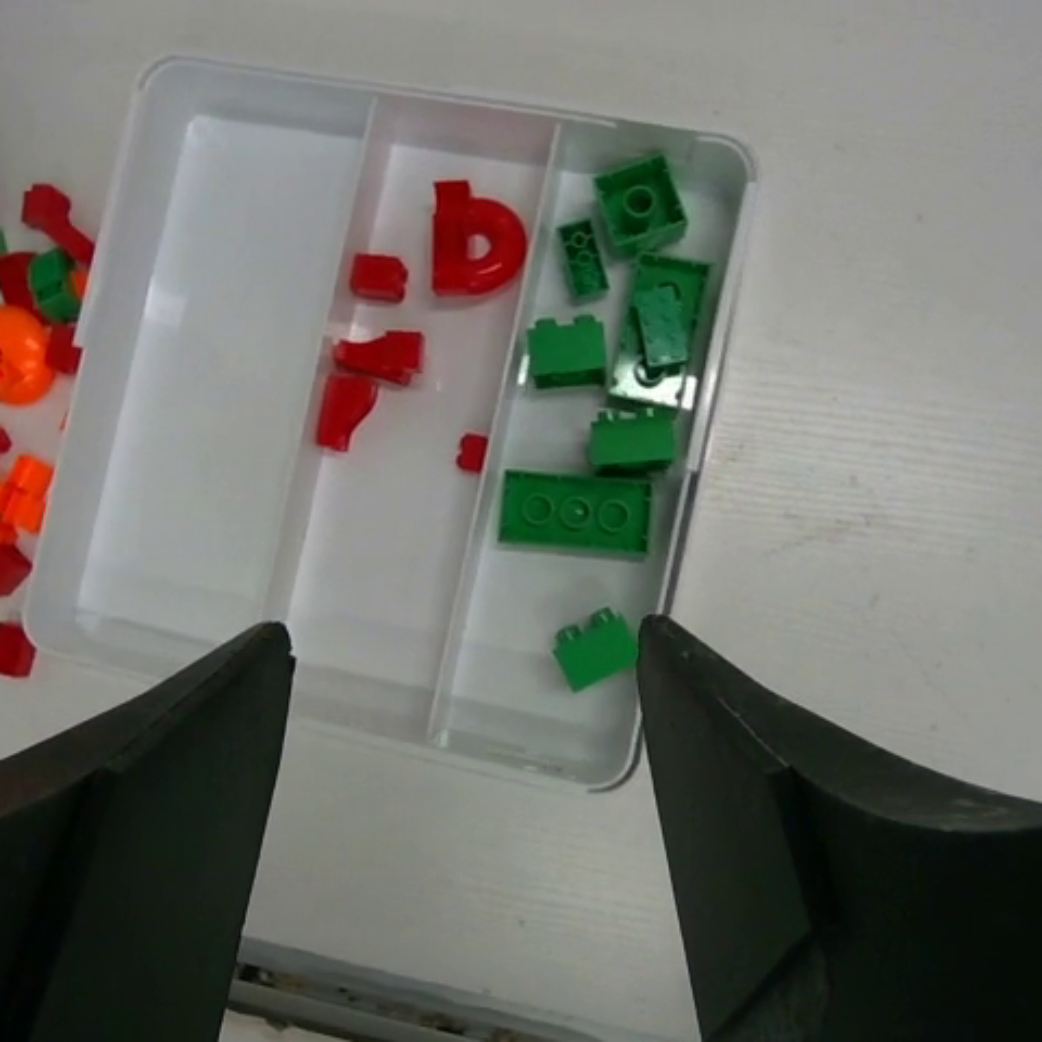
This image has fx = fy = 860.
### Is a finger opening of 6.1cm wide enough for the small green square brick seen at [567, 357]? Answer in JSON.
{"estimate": true}

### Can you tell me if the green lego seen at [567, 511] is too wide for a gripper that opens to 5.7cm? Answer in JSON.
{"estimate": false}

